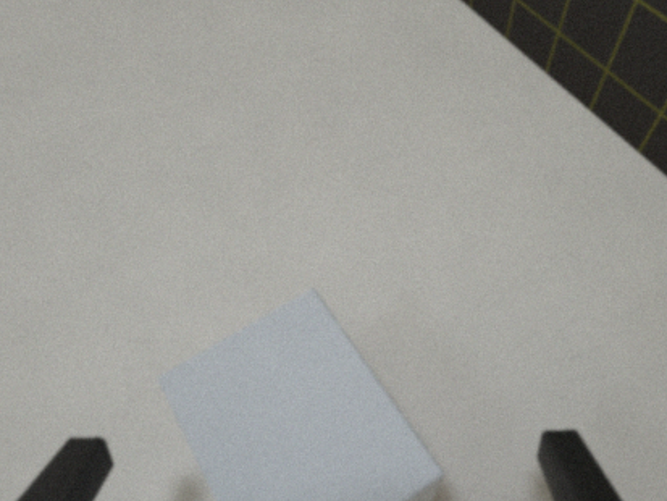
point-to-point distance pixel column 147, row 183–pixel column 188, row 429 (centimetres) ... 13.7
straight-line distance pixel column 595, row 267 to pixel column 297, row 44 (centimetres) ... 18.1
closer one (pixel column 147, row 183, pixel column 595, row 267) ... pixel column 595, row 267
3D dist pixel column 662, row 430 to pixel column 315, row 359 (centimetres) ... 11.6
